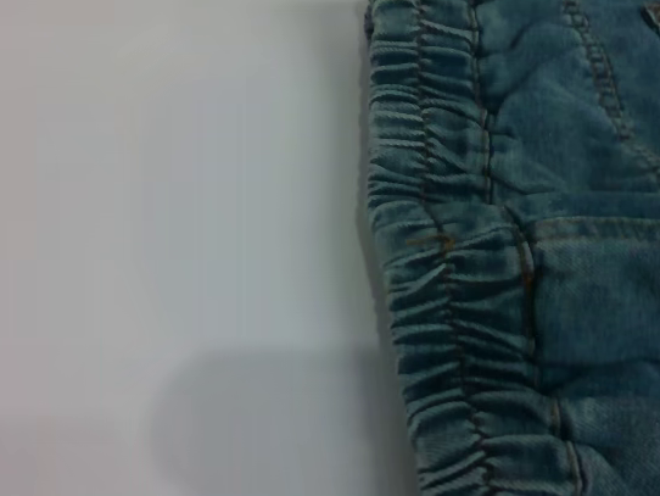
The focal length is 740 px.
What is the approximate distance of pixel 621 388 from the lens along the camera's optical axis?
0.216 metres

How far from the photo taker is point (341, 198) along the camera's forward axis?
0.841ft

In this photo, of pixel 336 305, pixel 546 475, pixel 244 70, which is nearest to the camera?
pixel 546 475

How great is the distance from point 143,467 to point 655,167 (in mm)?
195

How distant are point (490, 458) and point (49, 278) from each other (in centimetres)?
14.0

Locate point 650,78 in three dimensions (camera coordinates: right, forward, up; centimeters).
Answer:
(12.5, 28.9, 6.6)

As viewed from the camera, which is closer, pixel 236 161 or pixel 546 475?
pixel 546 475

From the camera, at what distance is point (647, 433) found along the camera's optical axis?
0.207 meters

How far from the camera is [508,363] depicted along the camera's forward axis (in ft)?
0.708

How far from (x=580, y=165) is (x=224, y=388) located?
143mm

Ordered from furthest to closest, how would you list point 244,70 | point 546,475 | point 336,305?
point 244,70 → point 336,305 → point 546,475

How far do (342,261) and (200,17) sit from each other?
0.124 meters

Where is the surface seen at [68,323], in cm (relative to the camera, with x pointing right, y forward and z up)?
(-7.7, 22.3, -2.2)

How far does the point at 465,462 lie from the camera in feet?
0.654

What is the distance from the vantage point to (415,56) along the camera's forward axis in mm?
271

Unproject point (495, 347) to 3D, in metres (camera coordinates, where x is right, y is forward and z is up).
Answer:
(0.048, 0.218, -0.029)

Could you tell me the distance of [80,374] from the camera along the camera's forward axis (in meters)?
0.215

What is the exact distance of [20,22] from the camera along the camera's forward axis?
287 mm

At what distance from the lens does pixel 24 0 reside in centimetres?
29.3

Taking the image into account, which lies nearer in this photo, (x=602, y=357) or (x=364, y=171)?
(x=602, y=357)

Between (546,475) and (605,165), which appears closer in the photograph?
(546,475)

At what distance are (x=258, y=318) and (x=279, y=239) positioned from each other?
0.030 meters

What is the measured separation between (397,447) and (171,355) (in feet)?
0.234
